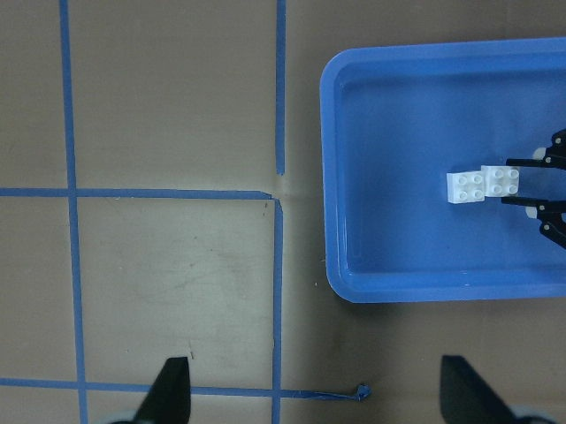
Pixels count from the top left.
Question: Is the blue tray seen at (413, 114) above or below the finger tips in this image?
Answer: above

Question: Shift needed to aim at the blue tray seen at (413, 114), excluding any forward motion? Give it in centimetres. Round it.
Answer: right 13 / up 13

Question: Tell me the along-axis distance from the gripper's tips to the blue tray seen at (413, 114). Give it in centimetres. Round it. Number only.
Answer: 30

